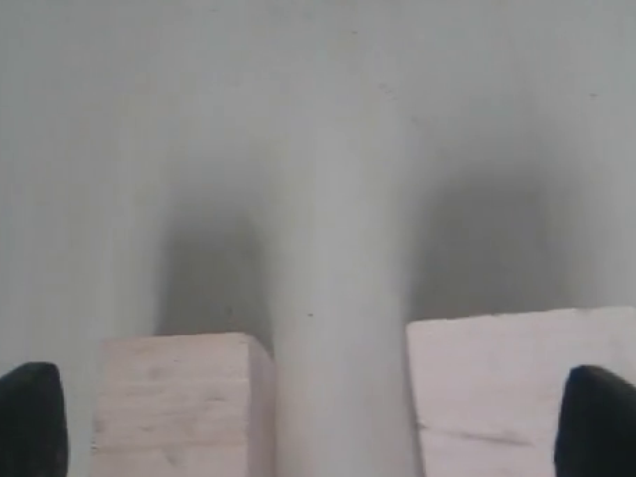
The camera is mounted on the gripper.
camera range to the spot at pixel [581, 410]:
11.2 centimeters.
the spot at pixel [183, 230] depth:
36.1 centimeters.
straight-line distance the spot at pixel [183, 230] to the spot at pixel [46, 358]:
9.2 centimeters.
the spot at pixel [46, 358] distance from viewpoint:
34.3 centimeters.
